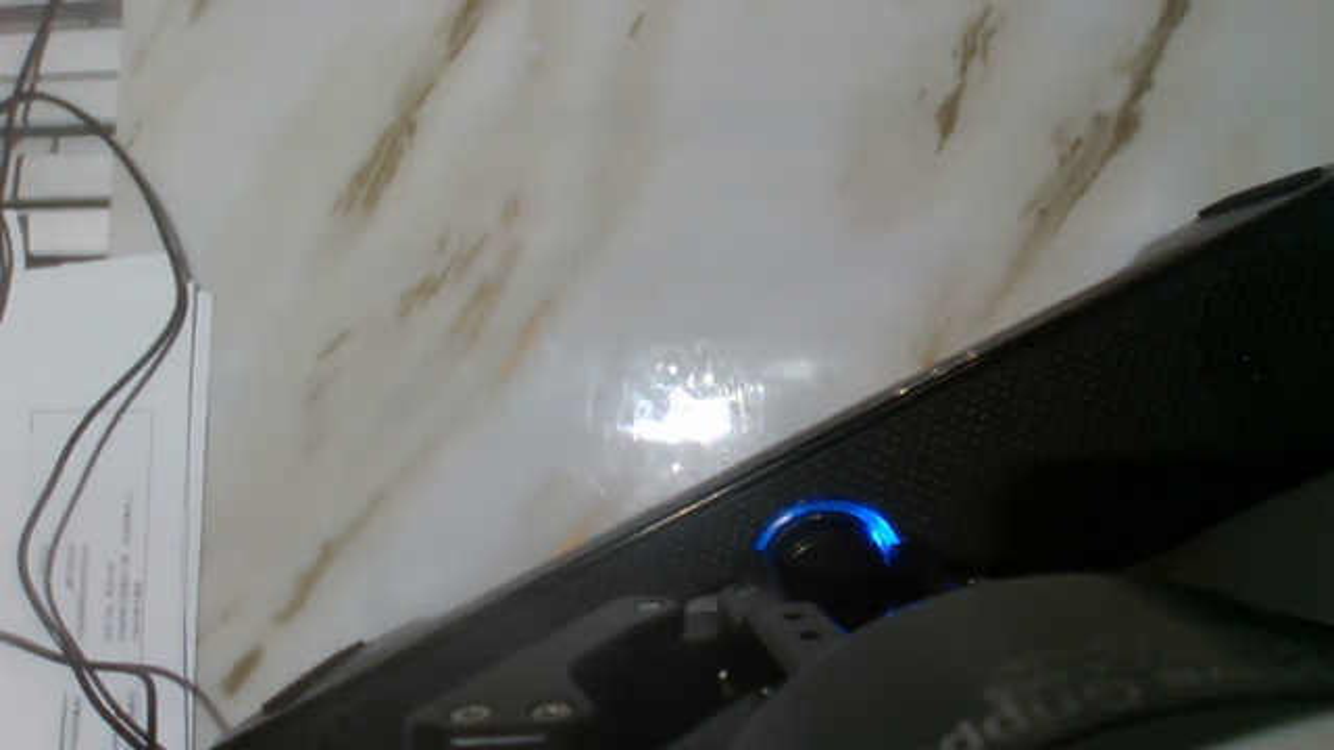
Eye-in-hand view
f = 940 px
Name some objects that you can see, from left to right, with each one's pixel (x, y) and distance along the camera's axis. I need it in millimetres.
1. black cable: [26, 80], 337 mm
2. white paper document: [126, 567], 312 mm
3. black soundbar speaker: [1159, 403], 198 mm

